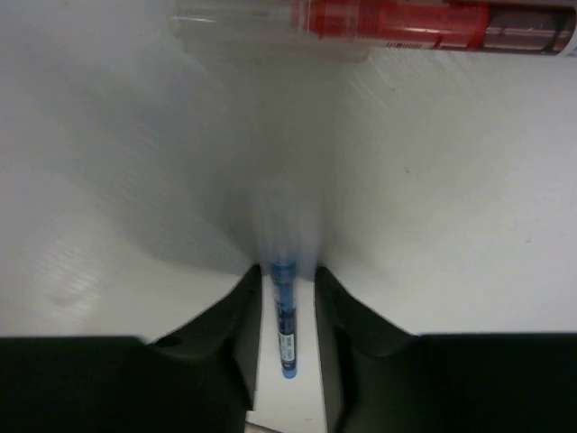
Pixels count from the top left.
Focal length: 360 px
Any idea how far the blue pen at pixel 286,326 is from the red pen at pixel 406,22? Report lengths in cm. Around 13.2 cm.
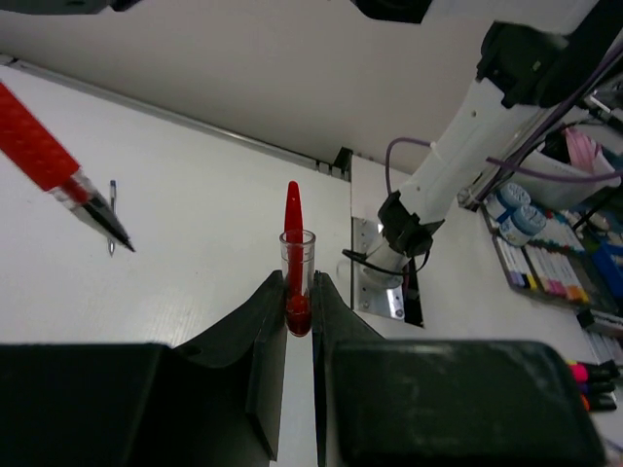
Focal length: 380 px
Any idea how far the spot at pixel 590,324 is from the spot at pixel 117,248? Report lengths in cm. Around 87.3 cm.
